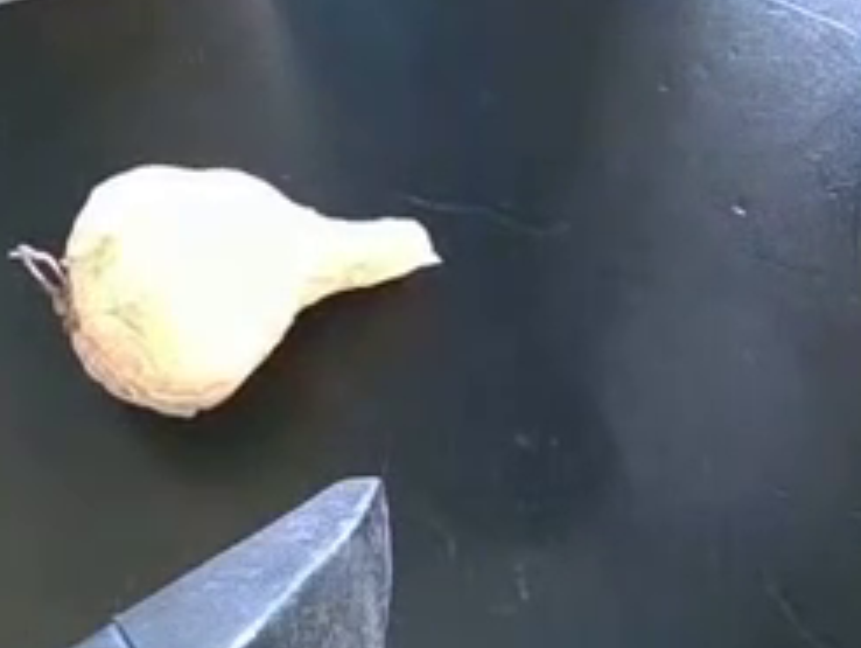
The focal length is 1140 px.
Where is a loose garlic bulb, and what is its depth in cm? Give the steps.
Position in the image: (204, 278)
Edge pixels: (170, 167), (282, 341)
Size in the image = √((282 - 170)² + (341 - 167)²) = 207 px
True size ≈ 3.7 cm
Distance = focal length × true size / size in the image = 1140 × 3.7 / 207 = 20.4 cm
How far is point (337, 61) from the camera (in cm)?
27.1
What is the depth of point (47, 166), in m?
0.249
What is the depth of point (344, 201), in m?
0.251
